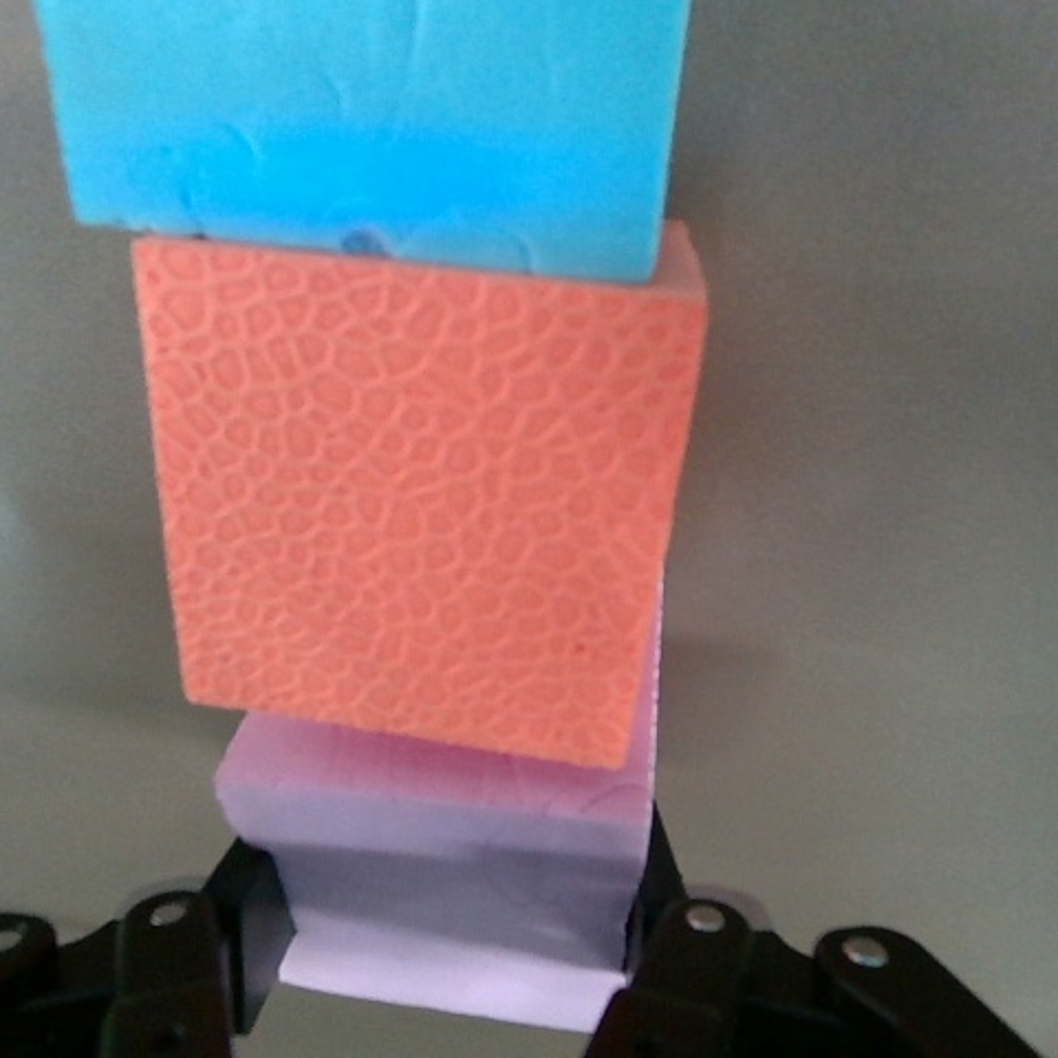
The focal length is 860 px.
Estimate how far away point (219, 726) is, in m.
0.211
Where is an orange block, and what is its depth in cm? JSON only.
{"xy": [415, 461], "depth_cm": 9.4}
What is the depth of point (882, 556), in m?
0.156
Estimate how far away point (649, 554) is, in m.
0.097
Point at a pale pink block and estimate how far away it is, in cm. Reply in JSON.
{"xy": [459, 880], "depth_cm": 13.1}
